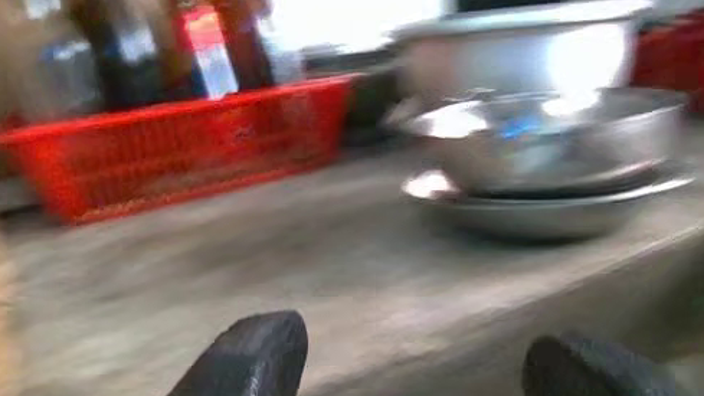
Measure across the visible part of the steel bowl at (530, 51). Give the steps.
True size ≈ 21.6 cm
Endpoints: (402, 66), (634, 40)
Apparent size = √((634 - 402)² + (66 - 40)²) = 233 px
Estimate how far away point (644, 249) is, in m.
0.32
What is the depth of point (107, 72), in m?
0.50
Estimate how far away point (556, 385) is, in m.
0.09
